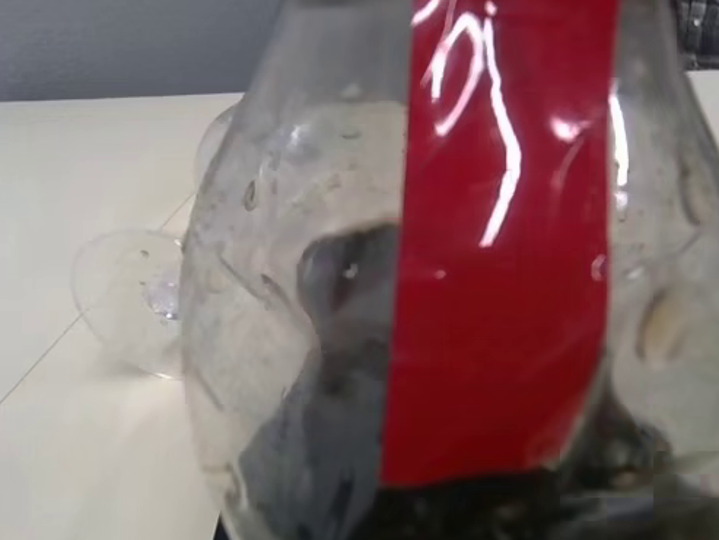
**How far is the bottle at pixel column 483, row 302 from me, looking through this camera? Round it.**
6 centimeters

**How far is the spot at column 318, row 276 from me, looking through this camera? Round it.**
9 centimeters

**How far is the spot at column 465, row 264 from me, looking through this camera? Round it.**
6 centimeters

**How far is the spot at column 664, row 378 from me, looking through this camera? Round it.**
11 centimeters

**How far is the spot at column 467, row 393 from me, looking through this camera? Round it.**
6 centimeters

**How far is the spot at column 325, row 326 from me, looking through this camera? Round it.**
8 centimeters

